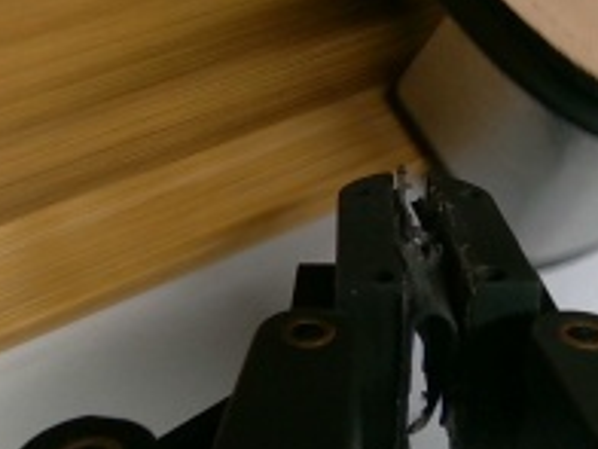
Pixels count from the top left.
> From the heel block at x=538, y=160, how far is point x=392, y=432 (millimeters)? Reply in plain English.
The Euclidean distance from the heel block at x=538, y=160 to point x=392, y=432 measures 54 mm.
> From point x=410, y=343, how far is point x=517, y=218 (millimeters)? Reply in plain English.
The Euclidean distance from point x=410, y=343 to point x=517, y=218 measures 47 mm.
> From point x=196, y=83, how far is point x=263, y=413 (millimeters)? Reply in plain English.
The Euclidean distance from point x=196, y=83 to point x=263, y=413 measures 102 mm.
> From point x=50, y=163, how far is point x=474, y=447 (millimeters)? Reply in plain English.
The Euclidean distance from point x=50, y=163 to point x=474, y=447 measures 102 mm.
